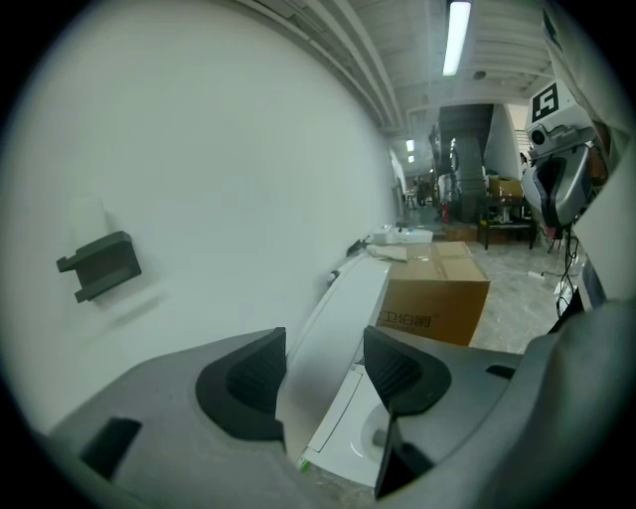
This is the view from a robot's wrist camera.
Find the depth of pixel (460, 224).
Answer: 2.337 m.
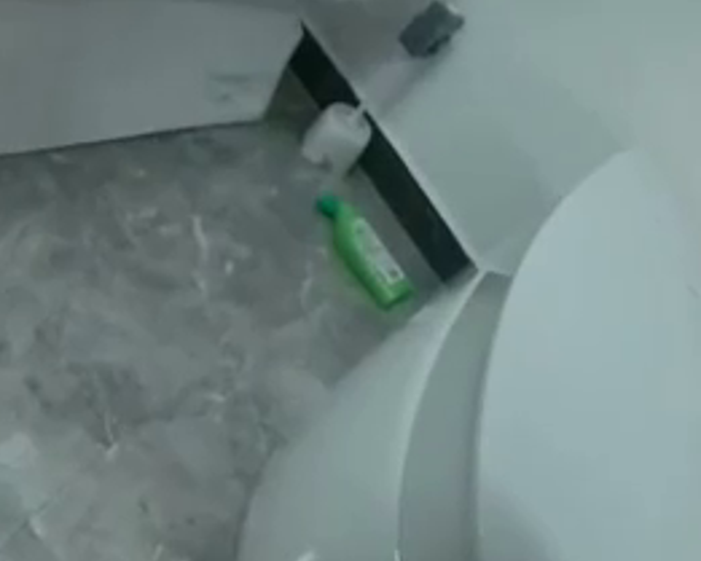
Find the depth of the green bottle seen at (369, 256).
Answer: 0.771 m.
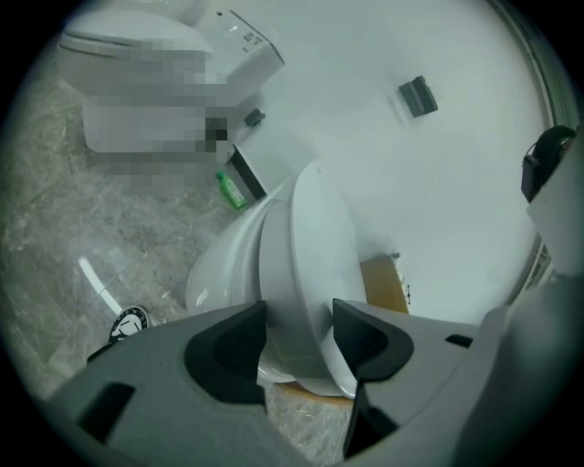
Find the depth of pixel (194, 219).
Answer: 0.509 m.
